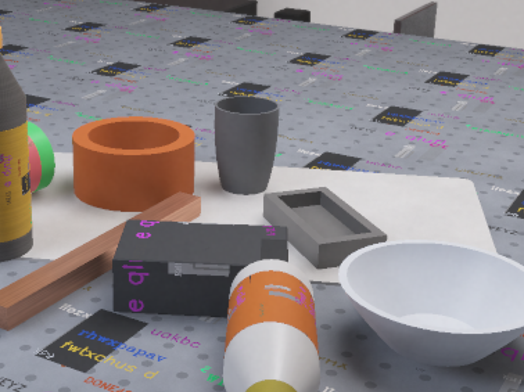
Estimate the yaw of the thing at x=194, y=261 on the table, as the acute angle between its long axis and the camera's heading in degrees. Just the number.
90
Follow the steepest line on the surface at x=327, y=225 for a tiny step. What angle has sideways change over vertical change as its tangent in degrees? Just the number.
90
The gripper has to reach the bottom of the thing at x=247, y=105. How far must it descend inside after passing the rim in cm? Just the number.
6.7
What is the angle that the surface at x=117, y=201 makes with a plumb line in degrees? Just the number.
0
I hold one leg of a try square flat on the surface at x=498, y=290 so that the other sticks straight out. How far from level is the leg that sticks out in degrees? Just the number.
37
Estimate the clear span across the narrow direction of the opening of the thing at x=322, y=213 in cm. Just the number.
3.8
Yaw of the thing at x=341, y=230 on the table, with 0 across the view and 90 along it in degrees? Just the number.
67
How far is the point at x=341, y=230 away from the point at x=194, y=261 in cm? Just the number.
16.3
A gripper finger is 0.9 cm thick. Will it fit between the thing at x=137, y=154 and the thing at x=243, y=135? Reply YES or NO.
YES
